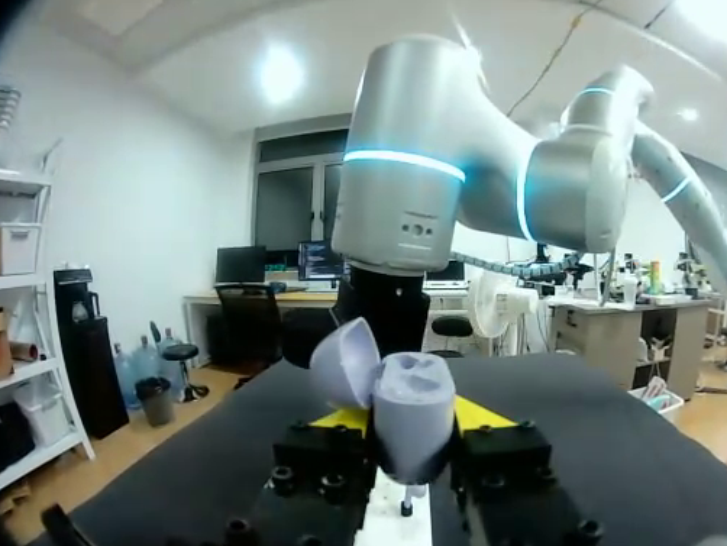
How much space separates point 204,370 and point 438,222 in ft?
9.715

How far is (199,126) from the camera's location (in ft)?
8.192

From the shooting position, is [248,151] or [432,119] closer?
[432,119]

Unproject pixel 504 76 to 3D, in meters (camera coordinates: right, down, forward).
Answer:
(1.082, -1.652, 1.927)

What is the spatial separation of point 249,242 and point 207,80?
6.077ft

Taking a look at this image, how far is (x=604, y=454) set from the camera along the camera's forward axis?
0.698ft

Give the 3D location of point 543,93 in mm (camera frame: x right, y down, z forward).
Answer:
(1529, -1651, 2024)

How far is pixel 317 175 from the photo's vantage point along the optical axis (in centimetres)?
314.7

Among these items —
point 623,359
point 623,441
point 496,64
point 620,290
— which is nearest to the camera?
point 623,441

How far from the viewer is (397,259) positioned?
0.204 metres

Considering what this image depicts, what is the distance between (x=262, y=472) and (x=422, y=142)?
1.131 ft

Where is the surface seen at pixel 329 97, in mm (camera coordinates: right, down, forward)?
(-376, -1640, 2527)

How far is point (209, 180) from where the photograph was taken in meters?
2.773

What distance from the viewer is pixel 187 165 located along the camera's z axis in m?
2.427

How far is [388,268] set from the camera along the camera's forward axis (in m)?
0.213

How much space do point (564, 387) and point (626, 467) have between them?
0.241 meters

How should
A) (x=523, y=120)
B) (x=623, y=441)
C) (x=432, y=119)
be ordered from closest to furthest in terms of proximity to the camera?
(x=432, y=119), (x=623, y=441), (x=523, y=120)

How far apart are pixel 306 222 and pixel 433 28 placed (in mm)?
2241

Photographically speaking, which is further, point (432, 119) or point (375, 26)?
point (375, 26)

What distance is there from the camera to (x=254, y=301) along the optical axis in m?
1.822

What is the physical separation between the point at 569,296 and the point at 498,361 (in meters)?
1.230

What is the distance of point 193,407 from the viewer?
69.68 inches
